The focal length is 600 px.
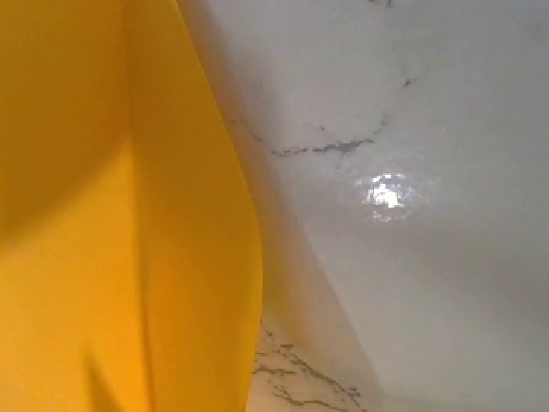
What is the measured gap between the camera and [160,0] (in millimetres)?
111

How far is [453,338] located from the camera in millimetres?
82

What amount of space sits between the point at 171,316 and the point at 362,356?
3.9 centimetres

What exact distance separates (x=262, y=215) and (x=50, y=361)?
0.050 metres

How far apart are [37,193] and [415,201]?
67mm

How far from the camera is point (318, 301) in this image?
0.097 metres

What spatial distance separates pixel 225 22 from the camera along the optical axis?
106 mm

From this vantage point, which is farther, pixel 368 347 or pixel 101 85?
pixel 101 85

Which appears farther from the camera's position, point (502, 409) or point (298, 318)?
point (298, 318)

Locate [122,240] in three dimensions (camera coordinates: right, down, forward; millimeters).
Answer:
(-30, 7, 116)

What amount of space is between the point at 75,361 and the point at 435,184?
0.248 feet

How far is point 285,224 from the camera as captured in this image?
0.100m

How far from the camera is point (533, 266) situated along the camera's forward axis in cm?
7.5

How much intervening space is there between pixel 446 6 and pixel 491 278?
3.6 centimetres

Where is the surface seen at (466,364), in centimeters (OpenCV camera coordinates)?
(2.6, 2.1, 8.1)

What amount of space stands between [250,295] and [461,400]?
0.038 m

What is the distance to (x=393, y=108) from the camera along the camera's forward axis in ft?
0.281

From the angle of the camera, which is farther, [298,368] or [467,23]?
[298,368]

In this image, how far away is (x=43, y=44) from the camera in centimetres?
10.6

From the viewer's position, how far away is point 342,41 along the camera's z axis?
0.091 m

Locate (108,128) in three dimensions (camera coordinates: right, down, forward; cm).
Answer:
(-3.2, -1.5, 11.4)
